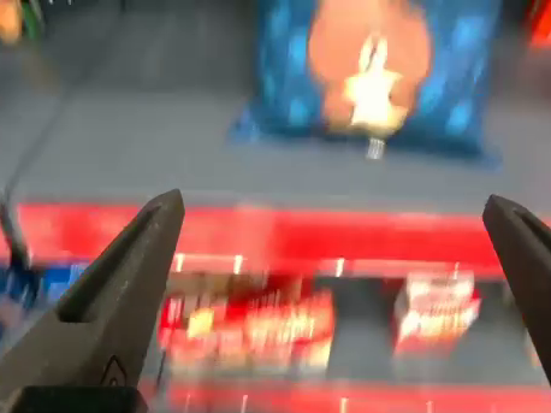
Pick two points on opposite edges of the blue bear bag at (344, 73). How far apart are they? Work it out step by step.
Physical size ≈ 15.6 cm
Edges: (258, 70), (486, 80)
Apparent size = √((486 - 258)² + (80 - 70)²) = 228 px
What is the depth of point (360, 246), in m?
0.270
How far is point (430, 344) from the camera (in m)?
0.603
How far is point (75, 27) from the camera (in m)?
0.408
